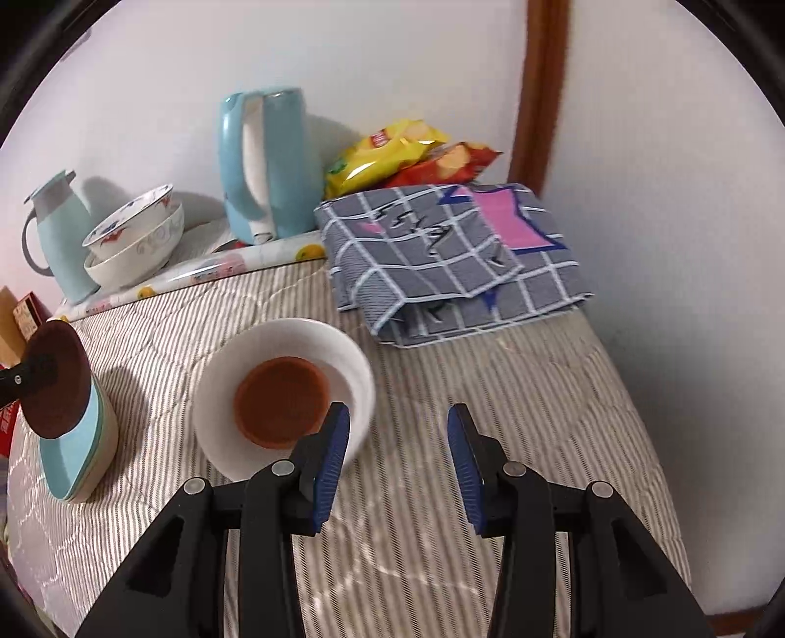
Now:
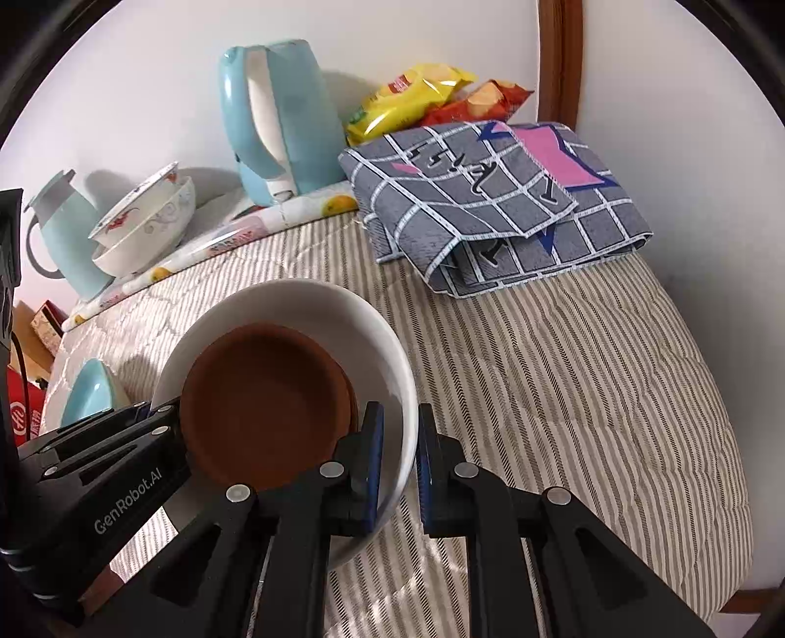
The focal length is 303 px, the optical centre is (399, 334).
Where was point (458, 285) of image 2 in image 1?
[404, 337]
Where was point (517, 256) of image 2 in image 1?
[459, 313]
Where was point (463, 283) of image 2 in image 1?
[408, 335]
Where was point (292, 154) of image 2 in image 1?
[274, 200]
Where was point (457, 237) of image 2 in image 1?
[403, 300]
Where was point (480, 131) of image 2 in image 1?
[442, 195]
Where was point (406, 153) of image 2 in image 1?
[373, 212]
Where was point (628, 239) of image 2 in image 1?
[567, 299]
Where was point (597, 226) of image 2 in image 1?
[538, 287]
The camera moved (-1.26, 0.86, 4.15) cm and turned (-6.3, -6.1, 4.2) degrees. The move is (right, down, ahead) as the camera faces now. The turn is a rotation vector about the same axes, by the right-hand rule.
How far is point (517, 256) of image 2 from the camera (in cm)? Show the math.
Match in image 1: (459, 313)
Lens distortion: too large to triangulate
Estimated depth ≈ 23.1 cm
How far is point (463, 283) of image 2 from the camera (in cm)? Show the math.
Match in image 1: (408, 335)
Lens distortion: small
Corrected for the turn = (408, 335) rotated by (6.3, 6.1, -4.2) degrees = (439, 300)
Parallax in x = 439 - 463 = -24 px
Pixels from centre = 439 - 399 = 40 px
Depth = (focal length * move right - pixels from centre * move ahead) / parallax = (303 * (-1.26) - 40 * 4.15) / (-24) = (-381.78 - 166) / (-24) = -547.78 / (-24) = 22.8 cm
